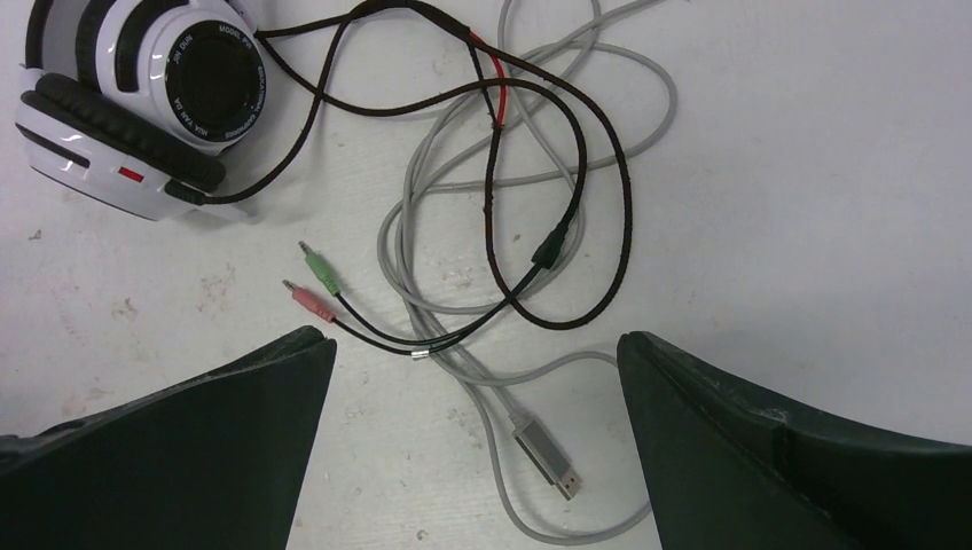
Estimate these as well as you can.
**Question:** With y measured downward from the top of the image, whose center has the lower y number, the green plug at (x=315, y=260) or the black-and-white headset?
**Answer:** the black-and-white headset

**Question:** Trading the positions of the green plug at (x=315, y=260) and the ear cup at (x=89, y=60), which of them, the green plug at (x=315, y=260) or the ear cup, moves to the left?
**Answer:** the green plug

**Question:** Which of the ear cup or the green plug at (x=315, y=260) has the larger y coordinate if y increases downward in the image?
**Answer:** the green plug

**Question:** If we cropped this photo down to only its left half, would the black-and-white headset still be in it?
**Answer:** yes

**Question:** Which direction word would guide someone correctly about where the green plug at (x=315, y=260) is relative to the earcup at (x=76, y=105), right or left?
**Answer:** right

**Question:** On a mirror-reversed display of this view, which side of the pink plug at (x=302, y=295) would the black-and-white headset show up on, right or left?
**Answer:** right

